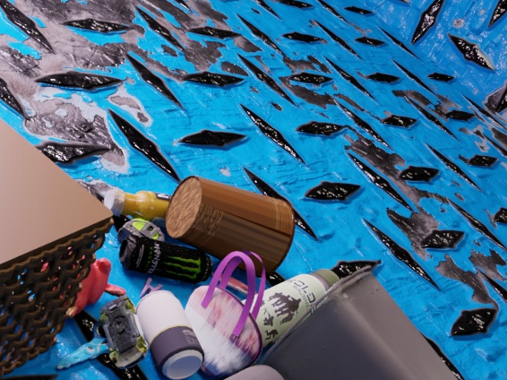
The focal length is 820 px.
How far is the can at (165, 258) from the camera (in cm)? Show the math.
Edge pixels: (119, 249), (212, 271)
Actual span ≈ 14.2 cm
Span in pixels = √((212 - 119)² + (271 - 249)²) = 96 px
Distance = focal length × actual span / span in pixels = 820 × 14.2 / 96 = 121.3 cm
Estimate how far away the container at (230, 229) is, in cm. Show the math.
Edge pixels: (167, 206), (292, 243)
Actual span ≈ 20.3 cm
Span in pixels = √((292 - 167)² + (243 - 206)²) = 130 px
Distance = focal length × actual span / span in pixels = 820 × 20.3 / 130 = 128.0 cm
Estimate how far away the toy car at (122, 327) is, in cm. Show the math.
Edge pixels: (112, 300), (132, 365)
Actual span ≈ 8.8 cm
Span in pixels = √((132 - 112)² + (365 - 300)²) = 68 px
Distance = focal length × actual span / span in pixels = 820 × 8.8 / 68 = 106.1 cm
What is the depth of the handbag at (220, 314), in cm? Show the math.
Edge pixels: (230, 252), (222, 378)
Actual span ≈ 17.1 cm
Span in pixels = √((230 - 222)² + (378 - 252)²) = 126 px
Distance = focal length × actual span / span in pixels = 820 × 17.1 / 126 = 111.3 cm
